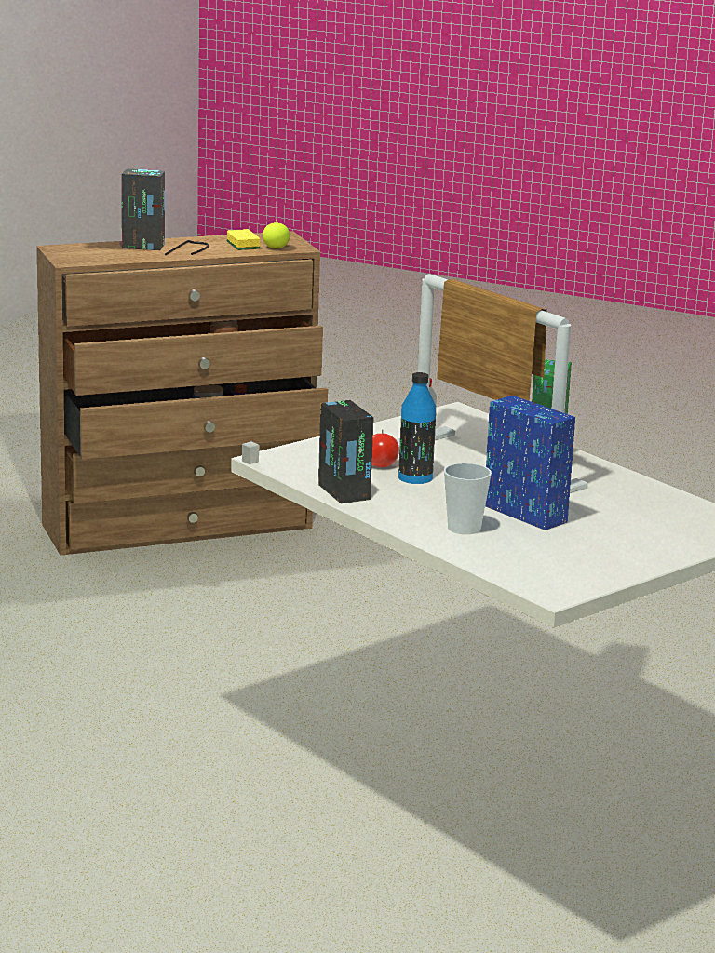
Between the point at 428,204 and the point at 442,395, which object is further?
the point at 428,204

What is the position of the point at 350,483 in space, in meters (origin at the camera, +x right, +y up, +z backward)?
(-0.013, -0.013, -3.803)

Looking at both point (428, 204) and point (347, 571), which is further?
point (428, 204)

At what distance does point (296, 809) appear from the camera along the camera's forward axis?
404.4 cm

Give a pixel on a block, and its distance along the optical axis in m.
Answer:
(249, 452), 3.972 m

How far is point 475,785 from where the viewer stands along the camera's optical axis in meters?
4.15

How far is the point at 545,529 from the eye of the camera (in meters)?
3.72

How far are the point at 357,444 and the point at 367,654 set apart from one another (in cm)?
101.8

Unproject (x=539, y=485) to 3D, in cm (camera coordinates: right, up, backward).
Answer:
(32.1, -1.6, -371.0)

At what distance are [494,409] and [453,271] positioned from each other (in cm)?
396.9

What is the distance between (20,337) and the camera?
22.328 feet

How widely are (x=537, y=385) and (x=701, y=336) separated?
3.19m

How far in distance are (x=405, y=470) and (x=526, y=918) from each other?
2.762 ft

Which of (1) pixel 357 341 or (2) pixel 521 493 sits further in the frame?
(1) pixel 357 341

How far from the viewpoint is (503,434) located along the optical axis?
374.7 centimetres

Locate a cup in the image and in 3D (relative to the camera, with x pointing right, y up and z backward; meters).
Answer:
(465, 496), at (0.188, -0.035, -3.659)

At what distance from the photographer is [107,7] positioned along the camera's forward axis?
7.18 m

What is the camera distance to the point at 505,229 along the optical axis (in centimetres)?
752.9

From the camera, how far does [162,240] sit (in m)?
5.09
